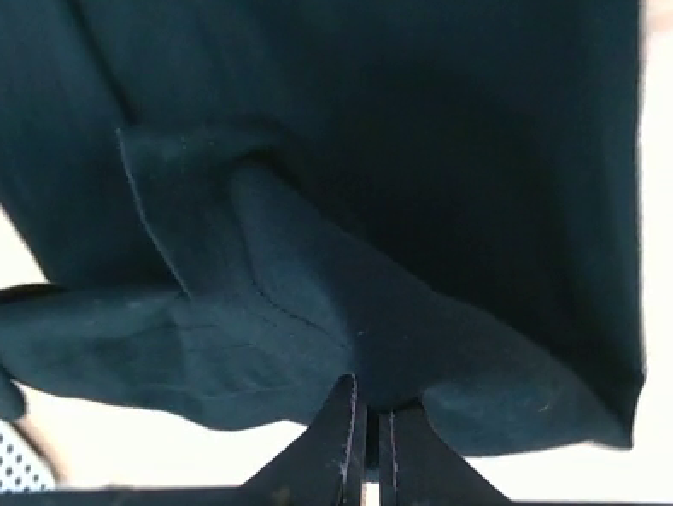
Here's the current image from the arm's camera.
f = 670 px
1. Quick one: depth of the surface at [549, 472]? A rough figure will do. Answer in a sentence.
In camera coordinates, the surface at [549, 472] has a depth of 28 cm.
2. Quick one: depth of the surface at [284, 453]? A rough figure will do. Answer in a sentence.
In camera coordinates, the surface at [284, 453] has a depth of 9 cm.
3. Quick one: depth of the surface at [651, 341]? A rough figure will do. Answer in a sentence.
In camera coordinates, the surface at [651, 341] has a depth of 22 cm.
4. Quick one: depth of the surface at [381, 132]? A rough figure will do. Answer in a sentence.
In camera coordinates, the surface at [381, 132] has a depth of 21 cm.
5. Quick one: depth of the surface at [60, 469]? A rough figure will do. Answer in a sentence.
In camera coordinates, the surface at [60, 469] has a depth of 55 cm.
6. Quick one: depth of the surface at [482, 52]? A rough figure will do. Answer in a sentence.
In camera coordinates, the surface at [482, 52] has a depth of 18 cm.
